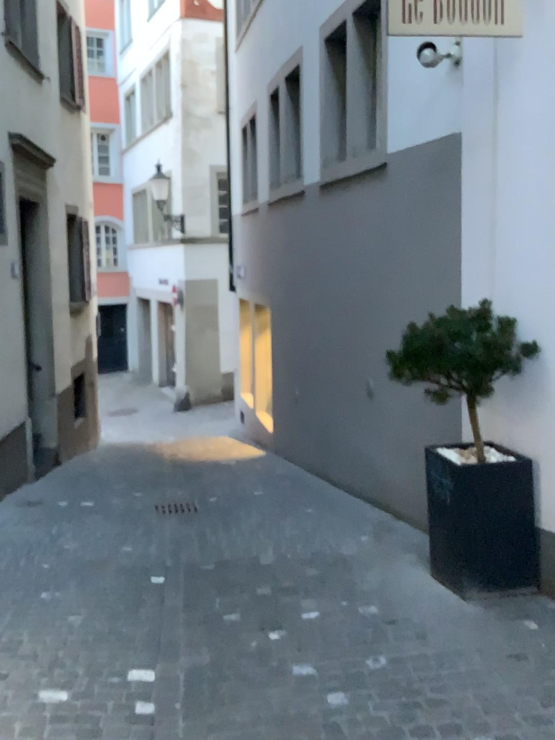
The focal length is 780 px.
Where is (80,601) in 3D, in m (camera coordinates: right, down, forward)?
(-1.05, 1.24, 4.23)

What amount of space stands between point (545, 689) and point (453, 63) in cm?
290

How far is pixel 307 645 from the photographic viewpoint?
3596mm

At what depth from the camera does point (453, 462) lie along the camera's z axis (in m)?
4.34

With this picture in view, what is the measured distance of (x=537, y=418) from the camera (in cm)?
413

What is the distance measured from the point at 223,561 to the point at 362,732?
2350 mm

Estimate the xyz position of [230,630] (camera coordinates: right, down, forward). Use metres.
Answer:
(-0.23, 1.24, 3.82)

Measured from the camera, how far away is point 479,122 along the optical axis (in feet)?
14.7

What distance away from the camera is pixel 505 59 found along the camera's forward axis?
13.9 feet

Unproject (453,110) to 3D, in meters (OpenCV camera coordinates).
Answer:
(0.99, -1.45, 4.36)

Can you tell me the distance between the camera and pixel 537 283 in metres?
4.07

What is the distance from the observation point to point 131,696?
310 cm

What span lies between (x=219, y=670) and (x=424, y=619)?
42.4 inches

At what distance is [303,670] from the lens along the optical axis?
3312mm

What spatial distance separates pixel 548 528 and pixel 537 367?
0.82 metres

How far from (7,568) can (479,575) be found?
9.04 feet

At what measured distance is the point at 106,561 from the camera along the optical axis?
500 centimetres
